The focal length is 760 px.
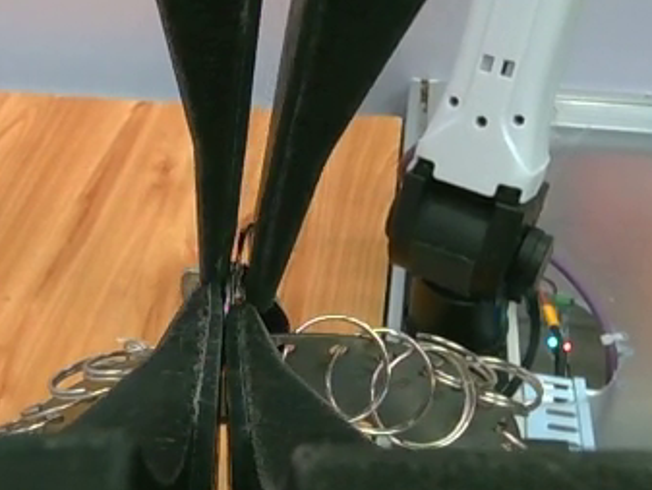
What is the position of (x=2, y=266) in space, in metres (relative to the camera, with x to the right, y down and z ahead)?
(-0.256, 0.017, 0.574)

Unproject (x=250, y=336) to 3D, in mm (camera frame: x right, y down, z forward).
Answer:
(-12, 14, 117)

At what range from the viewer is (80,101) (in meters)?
0.736

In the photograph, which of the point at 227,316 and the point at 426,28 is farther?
the point at 426,28

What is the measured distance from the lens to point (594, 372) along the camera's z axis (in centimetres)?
52.5

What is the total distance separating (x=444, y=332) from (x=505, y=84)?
0.569ft

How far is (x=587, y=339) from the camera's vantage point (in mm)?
542

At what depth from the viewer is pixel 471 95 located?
1.338ft

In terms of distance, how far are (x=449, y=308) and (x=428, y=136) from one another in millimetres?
115

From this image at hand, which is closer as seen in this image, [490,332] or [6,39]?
[490,332]

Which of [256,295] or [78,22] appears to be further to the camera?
[78,22]

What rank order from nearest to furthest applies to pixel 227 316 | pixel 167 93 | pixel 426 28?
pixel 227 316 → pixel 426 28 → pixel 167 93

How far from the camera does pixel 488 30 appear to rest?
0.391 metres

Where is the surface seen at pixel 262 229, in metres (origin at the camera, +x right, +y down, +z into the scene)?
(-0.012, -0.003, 0.137)

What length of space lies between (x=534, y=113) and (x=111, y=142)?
422mm

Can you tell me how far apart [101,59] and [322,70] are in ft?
2.380

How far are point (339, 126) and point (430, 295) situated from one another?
0.372 meters

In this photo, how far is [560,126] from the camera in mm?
717

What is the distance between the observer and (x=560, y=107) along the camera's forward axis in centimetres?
73.4

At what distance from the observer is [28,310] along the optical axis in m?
0.544

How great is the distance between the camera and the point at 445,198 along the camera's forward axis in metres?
0.432

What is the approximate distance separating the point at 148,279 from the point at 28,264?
0.101m

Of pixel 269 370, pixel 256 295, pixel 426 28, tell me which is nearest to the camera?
pixel 269 370
